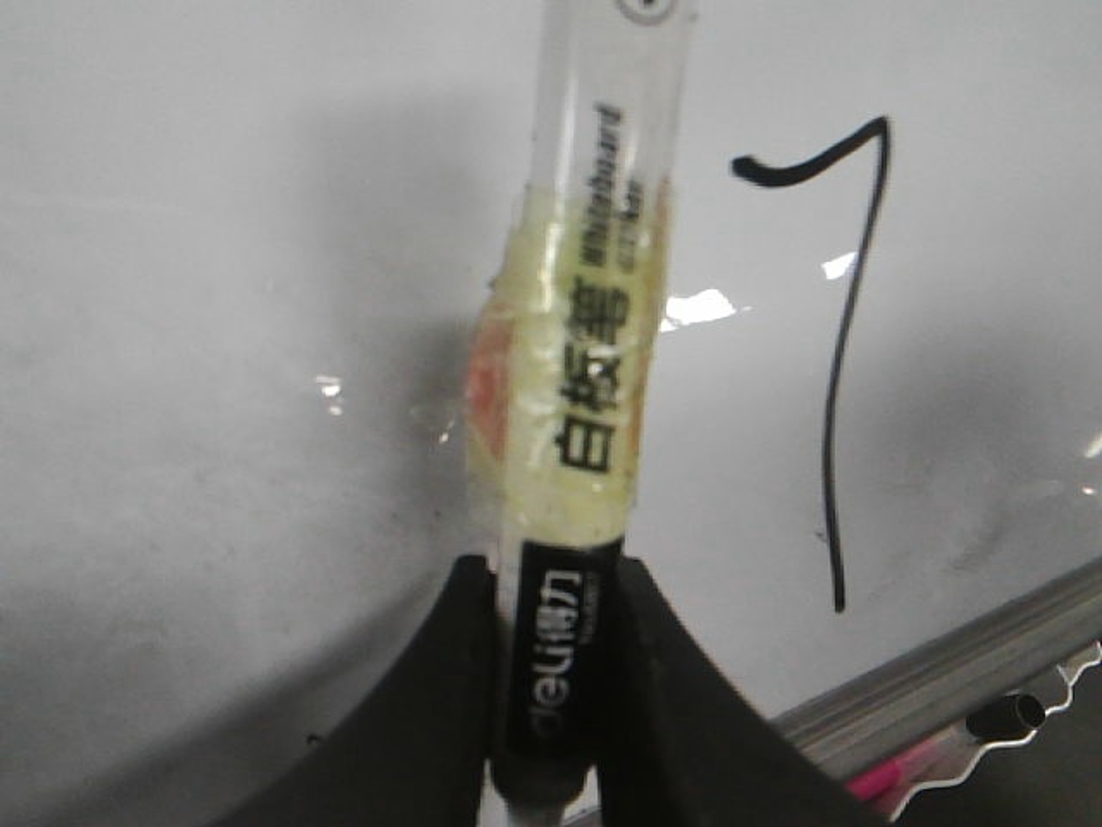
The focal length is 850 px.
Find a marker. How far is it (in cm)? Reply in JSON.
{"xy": [575, 379], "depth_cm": 8.6}
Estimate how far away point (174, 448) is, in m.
0.12
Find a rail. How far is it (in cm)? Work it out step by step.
Location: (965, 664)
Edges: (937, 640), (971, 708)
Apparent span = √((971 - 937)² + (708 - 640)²) = 76 px
True span ≈ 1.8 cm
Depth = focal length × true span / apparent span = 850 × 1.8 / 76 = 20.1 cm
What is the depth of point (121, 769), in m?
0.12
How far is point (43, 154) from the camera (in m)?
0.11
